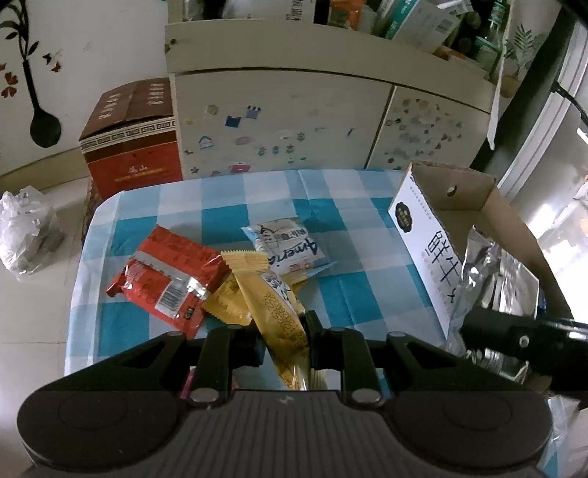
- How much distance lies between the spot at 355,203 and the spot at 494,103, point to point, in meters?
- 0.312 m
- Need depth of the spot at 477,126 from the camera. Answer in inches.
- 14.2 in
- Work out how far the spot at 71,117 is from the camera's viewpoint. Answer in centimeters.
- 54.8 cm
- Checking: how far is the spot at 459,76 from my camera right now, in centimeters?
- 28.1 cm
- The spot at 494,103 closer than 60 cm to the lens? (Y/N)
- Y
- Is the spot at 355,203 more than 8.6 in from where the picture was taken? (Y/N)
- Y
